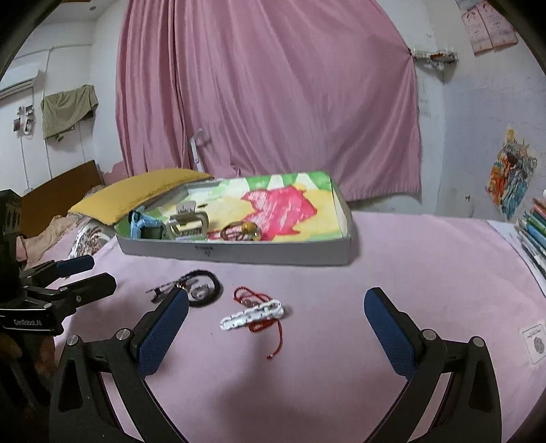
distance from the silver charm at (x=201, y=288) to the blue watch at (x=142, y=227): 0.138m
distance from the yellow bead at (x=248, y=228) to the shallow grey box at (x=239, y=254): 0.050m
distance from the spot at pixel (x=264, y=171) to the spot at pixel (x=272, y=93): 0.546m
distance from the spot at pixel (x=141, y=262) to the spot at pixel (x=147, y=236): 0.040m
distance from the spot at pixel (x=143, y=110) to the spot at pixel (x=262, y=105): 1.093m
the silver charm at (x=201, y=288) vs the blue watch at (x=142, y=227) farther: the blue watch
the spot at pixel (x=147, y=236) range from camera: 0.265m
